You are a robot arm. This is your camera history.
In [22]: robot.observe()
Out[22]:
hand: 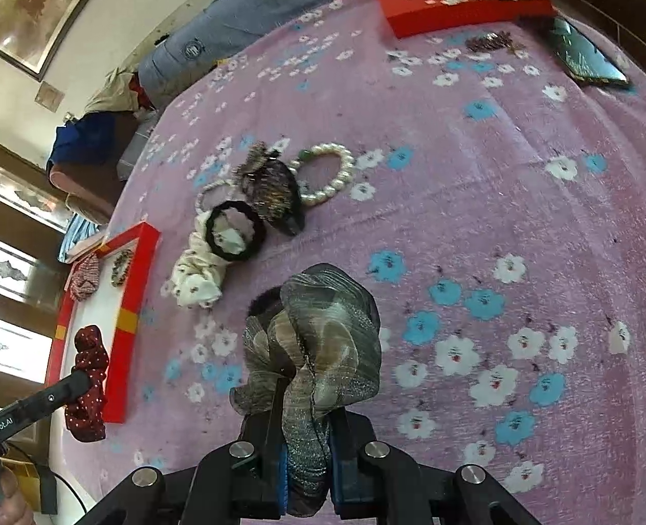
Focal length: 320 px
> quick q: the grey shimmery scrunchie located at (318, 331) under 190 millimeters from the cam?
yes
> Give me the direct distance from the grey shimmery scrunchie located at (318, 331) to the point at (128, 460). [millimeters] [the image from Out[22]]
about 319 millimeters
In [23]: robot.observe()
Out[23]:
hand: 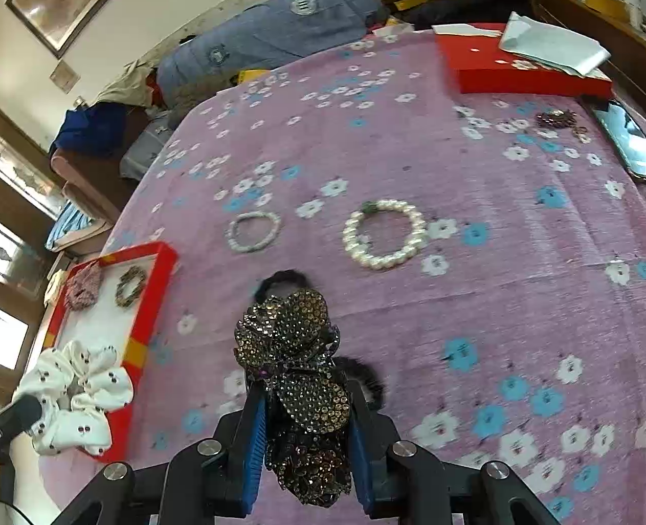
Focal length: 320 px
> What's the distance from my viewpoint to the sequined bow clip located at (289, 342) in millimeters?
about 109 millimeters
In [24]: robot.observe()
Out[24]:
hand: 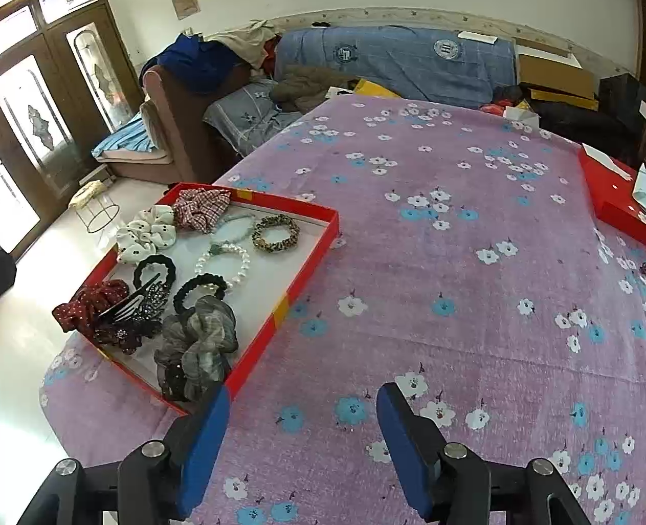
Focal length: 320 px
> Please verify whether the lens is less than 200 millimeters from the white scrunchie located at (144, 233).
no
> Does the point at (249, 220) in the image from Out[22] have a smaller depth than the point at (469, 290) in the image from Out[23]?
no
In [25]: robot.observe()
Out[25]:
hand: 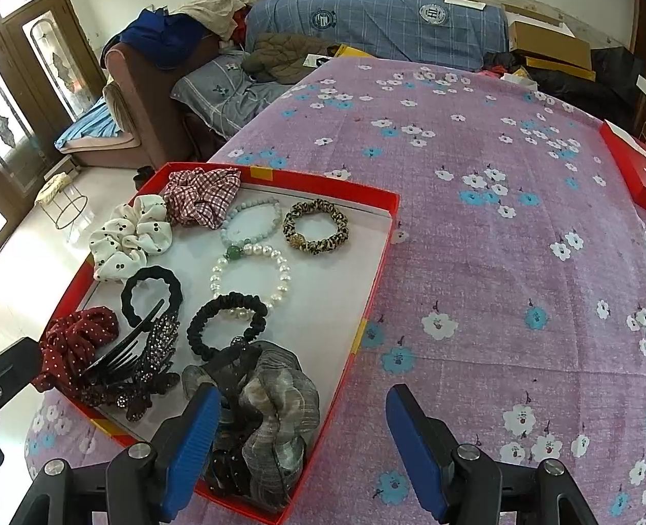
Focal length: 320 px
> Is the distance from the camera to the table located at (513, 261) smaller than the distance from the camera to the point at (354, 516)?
no
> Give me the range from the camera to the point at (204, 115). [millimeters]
about 1413 millimeters
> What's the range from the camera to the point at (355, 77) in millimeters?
about 511 millimeters
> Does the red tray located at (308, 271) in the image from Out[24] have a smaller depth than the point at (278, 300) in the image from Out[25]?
no
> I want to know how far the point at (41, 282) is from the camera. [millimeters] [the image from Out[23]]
about 2396 millimeters
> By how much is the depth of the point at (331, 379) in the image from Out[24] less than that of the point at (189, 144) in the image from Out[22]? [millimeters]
226 millimeters
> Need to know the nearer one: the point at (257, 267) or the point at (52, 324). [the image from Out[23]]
the point at (257, 267)
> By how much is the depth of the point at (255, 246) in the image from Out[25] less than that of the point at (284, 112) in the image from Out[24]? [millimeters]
1396 millimeters
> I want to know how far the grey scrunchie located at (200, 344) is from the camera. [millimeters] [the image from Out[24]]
about 214 millimeters
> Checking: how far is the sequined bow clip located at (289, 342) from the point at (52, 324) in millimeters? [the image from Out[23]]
about 508 millimeters
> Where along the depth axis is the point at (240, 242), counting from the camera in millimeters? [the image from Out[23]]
about 324 millimeters
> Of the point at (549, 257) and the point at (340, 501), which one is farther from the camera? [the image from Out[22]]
the point at (549, 257)
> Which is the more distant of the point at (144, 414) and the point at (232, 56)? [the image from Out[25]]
the point at (232, 56)
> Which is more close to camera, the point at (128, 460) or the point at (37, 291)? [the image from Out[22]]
the point at (128, 460)
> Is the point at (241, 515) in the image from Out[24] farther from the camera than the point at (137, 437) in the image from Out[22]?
no
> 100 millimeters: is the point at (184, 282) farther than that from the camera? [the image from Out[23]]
yes
